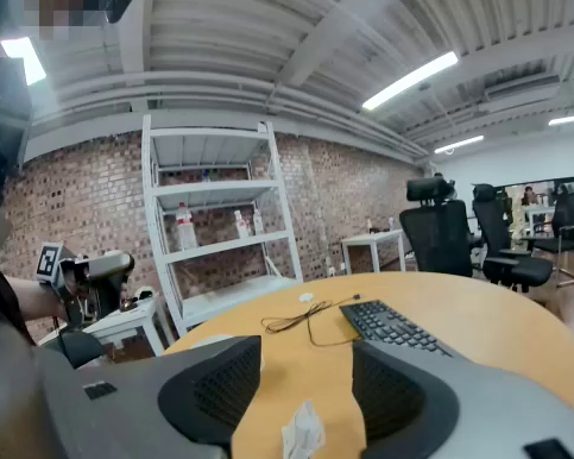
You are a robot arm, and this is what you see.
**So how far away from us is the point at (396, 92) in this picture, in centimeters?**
approx. 147.2 cm

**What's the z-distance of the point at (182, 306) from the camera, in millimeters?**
approx. 1348 mm

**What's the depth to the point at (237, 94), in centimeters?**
approx. 157.0 cm

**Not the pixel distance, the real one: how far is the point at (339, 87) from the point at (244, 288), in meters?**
approx. 2.632 m

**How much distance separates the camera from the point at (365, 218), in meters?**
approx. 2.676 m

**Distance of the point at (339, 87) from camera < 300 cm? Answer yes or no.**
yes

